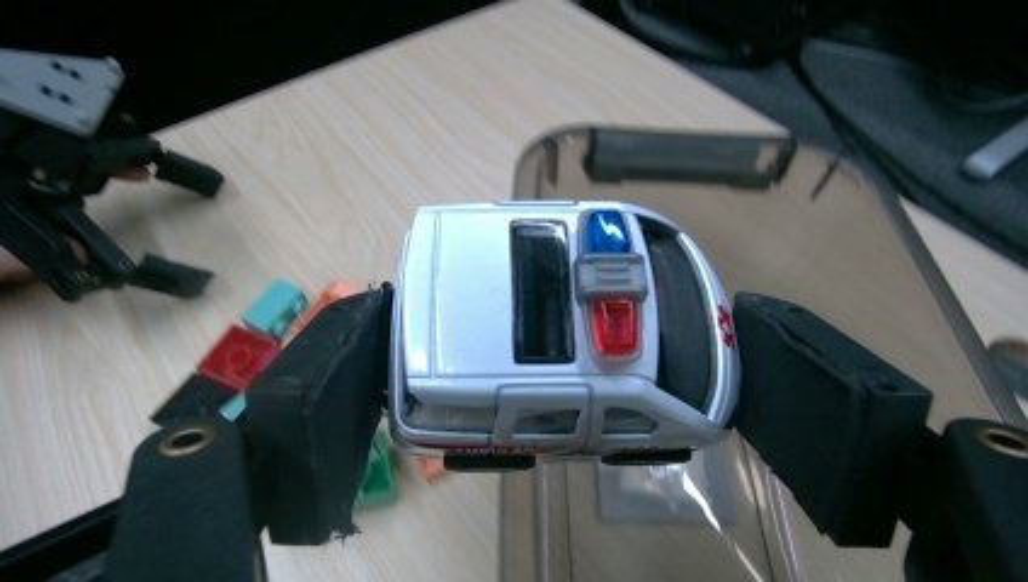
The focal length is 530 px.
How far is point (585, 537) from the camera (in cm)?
26.0
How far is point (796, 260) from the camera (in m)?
0.287
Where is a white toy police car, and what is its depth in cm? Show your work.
Pixel: (566, 355)
Endpoints: (393, 335), (733, 335)
Size in pixels = 733 - 393 = 340 px
Real size ≈ 5.5 cm
Distance = focal length · real size / size in pixels = 530 · 5.5 / 340 = 8.6 cm
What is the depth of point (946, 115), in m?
1.523
